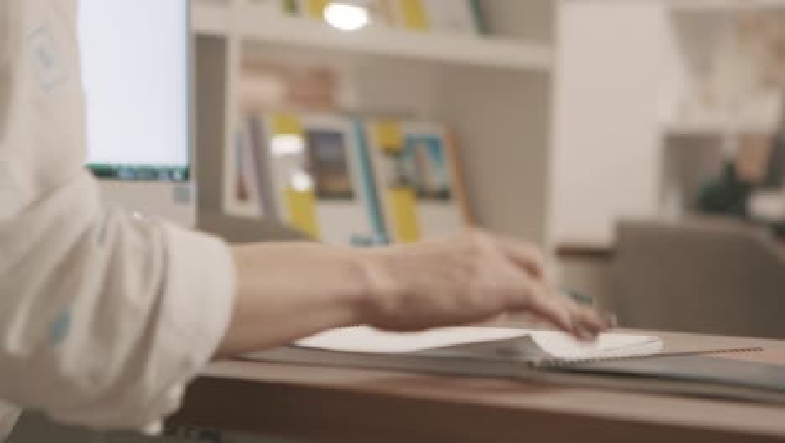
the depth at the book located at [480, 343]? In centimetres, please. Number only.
123.3

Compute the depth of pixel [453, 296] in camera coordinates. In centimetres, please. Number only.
110.5

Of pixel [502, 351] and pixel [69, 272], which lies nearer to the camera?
pixel [69, 272]

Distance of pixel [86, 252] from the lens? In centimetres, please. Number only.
101.6

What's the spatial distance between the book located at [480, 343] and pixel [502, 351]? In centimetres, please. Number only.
2.6

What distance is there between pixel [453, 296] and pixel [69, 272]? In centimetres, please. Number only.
23.9

